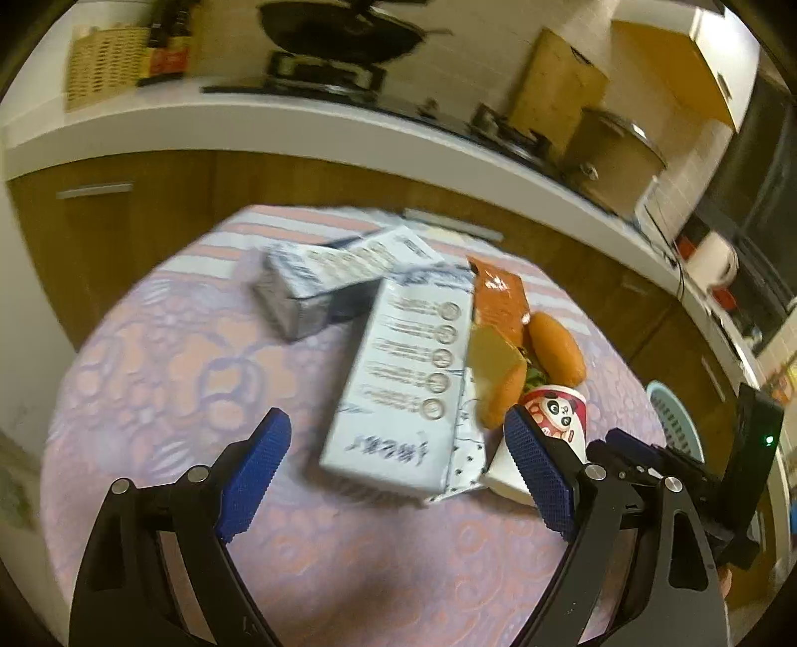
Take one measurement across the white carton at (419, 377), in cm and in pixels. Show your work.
Actual size ≈ 5.4 cm
Endpoints: (354, 361), (462, 388)
Size in pixels = √((462 - 354)² + (388 - 361)²) = 111 px
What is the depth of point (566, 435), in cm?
16.2
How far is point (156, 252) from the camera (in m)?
0.293
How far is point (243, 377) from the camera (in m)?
0.159
